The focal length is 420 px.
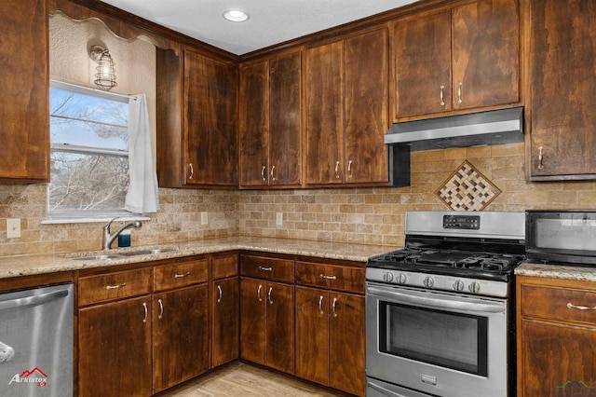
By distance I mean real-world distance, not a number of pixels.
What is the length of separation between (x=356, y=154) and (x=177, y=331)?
1.73 meters

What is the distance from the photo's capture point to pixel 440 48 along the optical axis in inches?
105

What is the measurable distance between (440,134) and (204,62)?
2006 millimetres

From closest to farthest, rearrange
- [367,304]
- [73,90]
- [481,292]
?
[481,292] → [367,304] → [73,90]

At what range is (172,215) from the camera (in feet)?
11.6

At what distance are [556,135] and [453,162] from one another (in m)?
0.71

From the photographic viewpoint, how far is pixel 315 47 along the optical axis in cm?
326

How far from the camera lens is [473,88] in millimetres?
2537

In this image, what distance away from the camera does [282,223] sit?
3812 millimetres

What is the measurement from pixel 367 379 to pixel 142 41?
118 inches

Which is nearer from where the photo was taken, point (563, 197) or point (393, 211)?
point (563, 197)

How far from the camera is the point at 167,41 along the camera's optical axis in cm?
316

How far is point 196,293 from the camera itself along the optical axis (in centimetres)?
294

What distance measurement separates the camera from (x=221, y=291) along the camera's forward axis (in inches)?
123

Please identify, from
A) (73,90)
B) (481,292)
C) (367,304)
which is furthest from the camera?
(73,90)

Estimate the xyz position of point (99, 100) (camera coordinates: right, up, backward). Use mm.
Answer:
(-1489, 736, -3148)

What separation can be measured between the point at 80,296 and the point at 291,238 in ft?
6.10

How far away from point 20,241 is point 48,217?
0.77ft

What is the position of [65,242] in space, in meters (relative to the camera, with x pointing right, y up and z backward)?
(-1.57, -0.30, -2.84)

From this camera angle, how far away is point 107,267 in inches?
95.0

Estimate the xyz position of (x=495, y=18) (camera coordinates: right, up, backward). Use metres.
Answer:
(1.16, 1.06, -2.47)

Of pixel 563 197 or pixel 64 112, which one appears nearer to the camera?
pixel 563 197

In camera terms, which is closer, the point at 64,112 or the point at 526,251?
the point at 526,251
